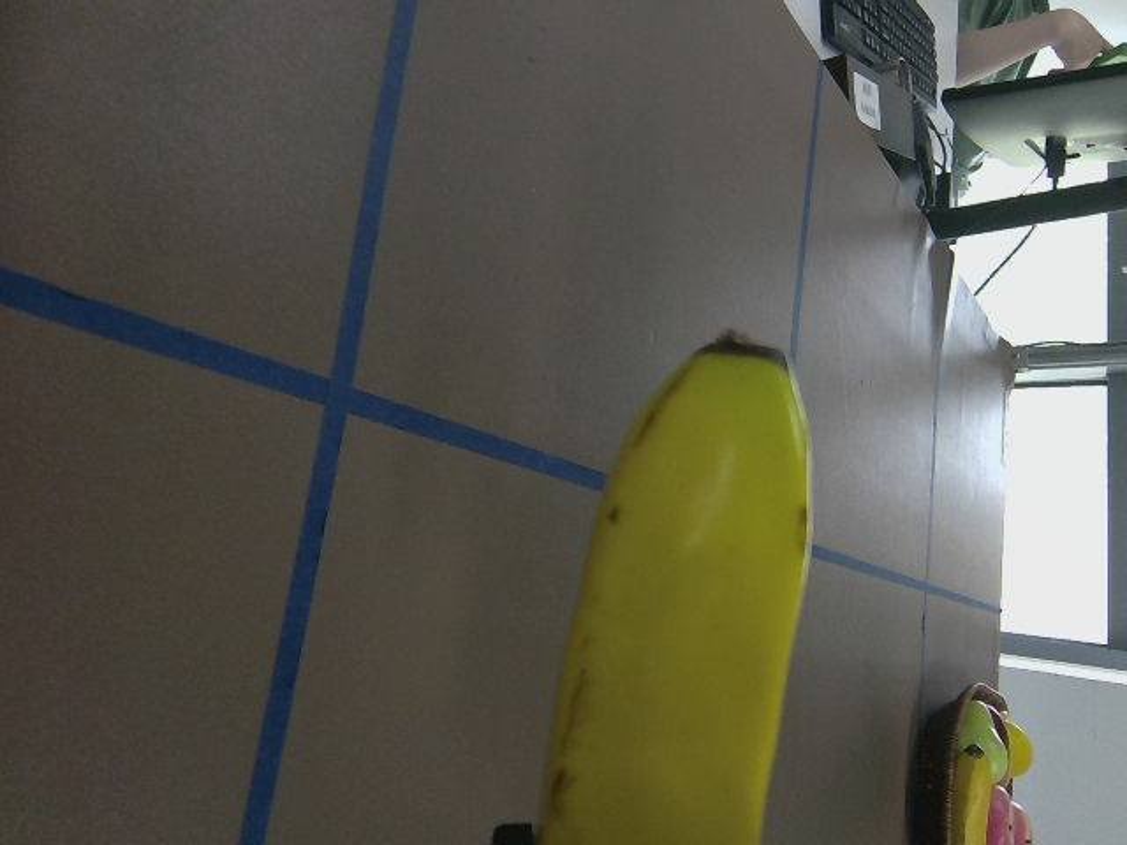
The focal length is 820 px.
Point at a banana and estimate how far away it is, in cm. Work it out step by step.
Location: (698, 562)
Opposite edges: (584, 579), (799, 617)
Size in the image = √((799 − 584)² + (617 − 579)²) = 218 px
Physical size ≈ 3.6 cm
Distance = focal length × physical size ÷ size in the image = 820 × 3.6 ÷ 218 = 13.5 cm
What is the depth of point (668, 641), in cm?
12.6
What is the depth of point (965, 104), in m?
0.866
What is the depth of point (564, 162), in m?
0.409
